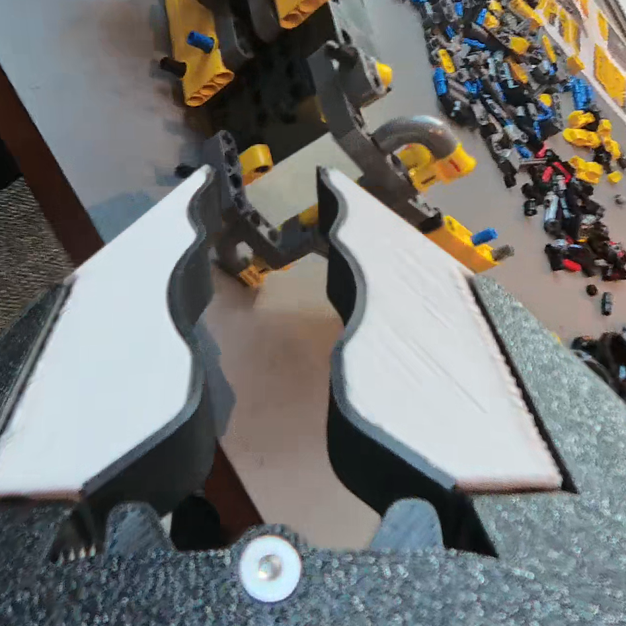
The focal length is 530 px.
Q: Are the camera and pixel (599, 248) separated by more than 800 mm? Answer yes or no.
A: no
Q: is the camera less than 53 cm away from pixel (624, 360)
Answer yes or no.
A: yes
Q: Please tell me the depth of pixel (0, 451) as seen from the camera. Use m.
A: 0.067 m, roughly.
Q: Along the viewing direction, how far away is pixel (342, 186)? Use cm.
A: Depth: 12.1 cm.
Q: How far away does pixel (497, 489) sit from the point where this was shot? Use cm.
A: Close to 6.9 cm.
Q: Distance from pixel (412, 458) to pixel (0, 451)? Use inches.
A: Roughly 2.0 in.
